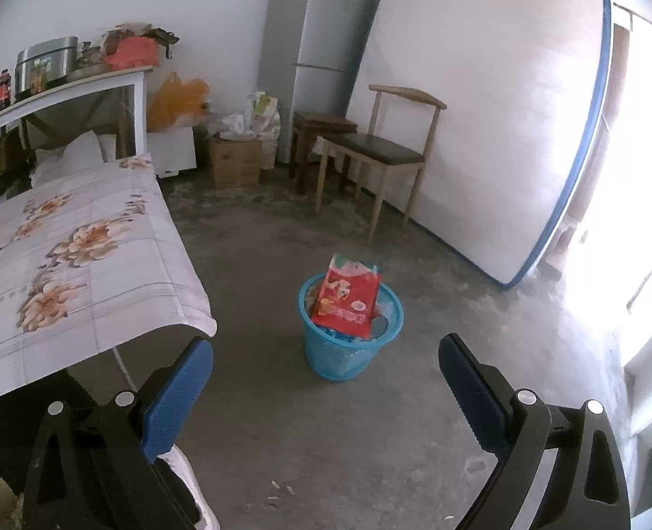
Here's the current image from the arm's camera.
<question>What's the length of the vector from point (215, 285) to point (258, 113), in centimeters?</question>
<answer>140.4 centimeters</answer>
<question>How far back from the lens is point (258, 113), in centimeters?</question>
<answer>173.1 centimeters</answer>
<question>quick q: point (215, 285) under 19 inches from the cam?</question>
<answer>no</answer>
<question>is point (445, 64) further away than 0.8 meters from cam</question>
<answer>yes</answer>
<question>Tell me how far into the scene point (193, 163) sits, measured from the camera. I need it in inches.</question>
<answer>61.4 inches</answer>
